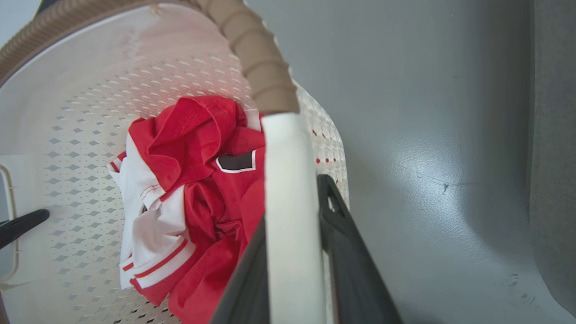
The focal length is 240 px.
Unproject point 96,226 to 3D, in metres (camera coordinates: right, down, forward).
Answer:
(-0.184, 0.062, 0.231)

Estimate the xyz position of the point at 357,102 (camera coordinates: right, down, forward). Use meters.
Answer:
(0.064, -0.055, 0.216)

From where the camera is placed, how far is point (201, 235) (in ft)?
0.690

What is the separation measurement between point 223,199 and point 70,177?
0.468ft

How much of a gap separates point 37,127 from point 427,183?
0.314m

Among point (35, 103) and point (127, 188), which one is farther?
point (127, 188)

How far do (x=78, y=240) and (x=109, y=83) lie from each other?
15.1cm

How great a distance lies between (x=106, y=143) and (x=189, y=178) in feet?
0.299

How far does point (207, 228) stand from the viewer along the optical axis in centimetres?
20.7

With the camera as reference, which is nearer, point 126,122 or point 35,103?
point 35,103

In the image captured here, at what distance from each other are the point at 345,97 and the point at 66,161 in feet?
0.841

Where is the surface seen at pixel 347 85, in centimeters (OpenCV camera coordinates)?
(5.6, -7.1, 22.2)

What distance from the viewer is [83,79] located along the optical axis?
6.61 inches

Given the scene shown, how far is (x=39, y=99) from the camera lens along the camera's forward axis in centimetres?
16.8

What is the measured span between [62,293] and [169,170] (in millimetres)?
144

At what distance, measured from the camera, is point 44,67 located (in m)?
0.147

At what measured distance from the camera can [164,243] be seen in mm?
199

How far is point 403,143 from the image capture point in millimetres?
199

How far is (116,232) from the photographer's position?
0.240m

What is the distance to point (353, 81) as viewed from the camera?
22.0 cm
